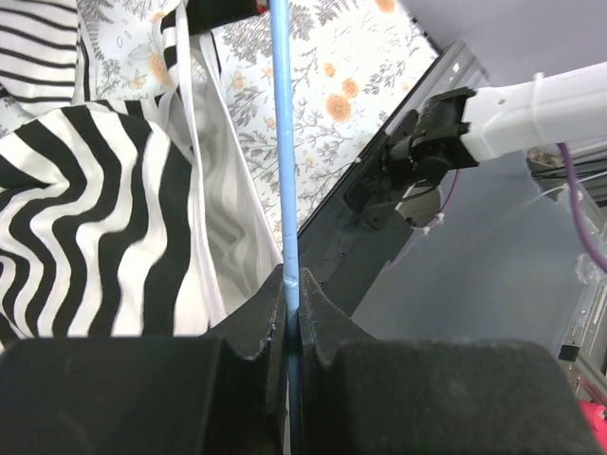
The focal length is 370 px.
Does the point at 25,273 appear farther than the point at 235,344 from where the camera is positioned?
Yes

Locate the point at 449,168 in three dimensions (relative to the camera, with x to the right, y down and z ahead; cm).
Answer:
(17.1, -7.0, 41.4)

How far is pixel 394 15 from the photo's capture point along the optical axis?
58.1cm

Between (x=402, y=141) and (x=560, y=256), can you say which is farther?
(x=560, y=256)

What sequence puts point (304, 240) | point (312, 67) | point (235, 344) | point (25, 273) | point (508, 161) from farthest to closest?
point (508, 161)
point (312, 67)
point (304, 240)
point (25, 273)
point (235, 344)

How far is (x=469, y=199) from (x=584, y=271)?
1.055 feet

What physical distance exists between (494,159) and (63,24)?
638mm

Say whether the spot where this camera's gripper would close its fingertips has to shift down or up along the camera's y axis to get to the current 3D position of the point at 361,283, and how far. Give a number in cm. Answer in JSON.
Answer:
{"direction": "down", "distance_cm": 5.1}

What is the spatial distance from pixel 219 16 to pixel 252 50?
0.182m

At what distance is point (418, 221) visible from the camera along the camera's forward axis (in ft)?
1.782

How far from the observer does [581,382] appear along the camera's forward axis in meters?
0.643

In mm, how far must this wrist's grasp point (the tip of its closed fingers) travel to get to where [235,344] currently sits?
76

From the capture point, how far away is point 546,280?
0.656 meters

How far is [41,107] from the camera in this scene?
1.107ft

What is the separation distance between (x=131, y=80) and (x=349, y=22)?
32.5cm

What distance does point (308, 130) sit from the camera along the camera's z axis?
1.590 feet

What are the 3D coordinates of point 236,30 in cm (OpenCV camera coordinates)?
(-7.4, -24.9, 45.9)

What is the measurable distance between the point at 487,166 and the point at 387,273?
0.286 m

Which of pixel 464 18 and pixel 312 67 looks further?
pixel 464 18

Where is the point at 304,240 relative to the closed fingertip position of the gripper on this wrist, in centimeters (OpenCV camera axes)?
(1.2, -0.6, 31.2)

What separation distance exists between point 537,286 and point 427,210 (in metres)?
0.275

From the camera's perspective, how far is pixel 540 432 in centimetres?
2.9

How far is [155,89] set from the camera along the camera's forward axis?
0.406 meters

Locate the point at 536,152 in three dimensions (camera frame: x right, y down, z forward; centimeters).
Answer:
(44.3, -14.5, 67.9)

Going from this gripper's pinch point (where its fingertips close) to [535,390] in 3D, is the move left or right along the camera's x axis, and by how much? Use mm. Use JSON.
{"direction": "right", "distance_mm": 22}

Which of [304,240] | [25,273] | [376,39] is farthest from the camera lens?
[376,39]

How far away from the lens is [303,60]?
496 mm
